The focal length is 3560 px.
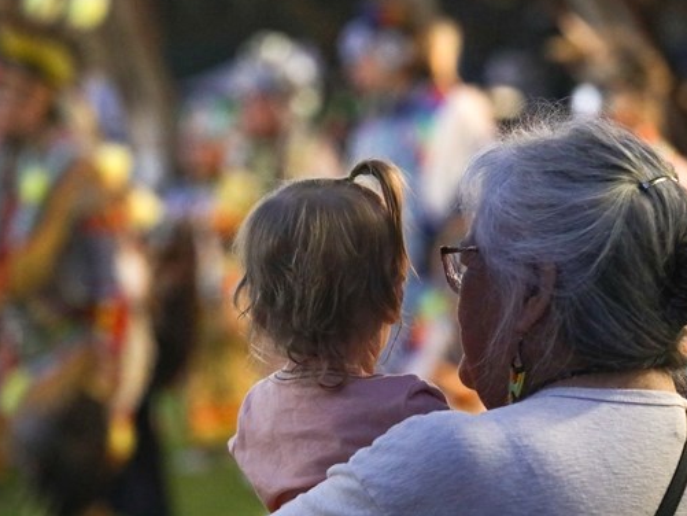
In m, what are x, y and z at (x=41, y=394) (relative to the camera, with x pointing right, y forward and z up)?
(-0.90, 10.58, -0.41)

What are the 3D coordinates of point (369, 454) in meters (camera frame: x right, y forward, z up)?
(0.03, 3.74, -0.21)

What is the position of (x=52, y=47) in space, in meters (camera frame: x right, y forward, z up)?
(-0.91, 11.12, 0.66)

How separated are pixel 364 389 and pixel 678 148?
1466cm

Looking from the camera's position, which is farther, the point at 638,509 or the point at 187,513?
the point at 187,513

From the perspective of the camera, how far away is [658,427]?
3.87m

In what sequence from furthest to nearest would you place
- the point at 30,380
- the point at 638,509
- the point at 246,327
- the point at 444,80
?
the point at 444,80 > the point at 30,380 > the point at 246,327 > the point at 638,509

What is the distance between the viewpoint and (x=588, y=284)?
381cm

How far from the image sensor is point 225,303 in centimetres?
1867

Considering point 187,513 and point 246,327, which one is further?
point 187,513

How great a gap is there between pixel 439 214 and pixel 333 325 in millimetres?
8447

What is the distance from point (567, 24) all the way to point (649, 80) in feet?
12.4

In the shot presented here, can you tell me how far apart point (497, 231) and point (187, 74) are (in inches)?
1683

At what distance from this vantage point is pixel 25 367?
10.8 meters

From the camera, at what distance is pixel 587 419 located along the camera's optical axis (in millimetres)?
3815

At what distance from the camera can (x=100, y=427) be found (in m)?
10.7

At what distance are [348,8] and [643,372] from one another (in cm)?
3488

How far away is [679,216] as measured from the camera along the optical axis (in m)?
3.88

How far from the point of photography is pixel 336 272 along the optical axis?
4.21 metres

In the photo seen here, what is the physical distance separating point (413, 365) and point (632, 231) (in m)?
8.54

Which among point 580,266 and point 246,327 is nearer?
point 580,266

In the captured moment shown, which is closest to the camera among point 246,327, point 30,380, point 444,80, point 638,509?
point 638,509

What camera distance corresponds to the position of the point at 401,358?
12.5m
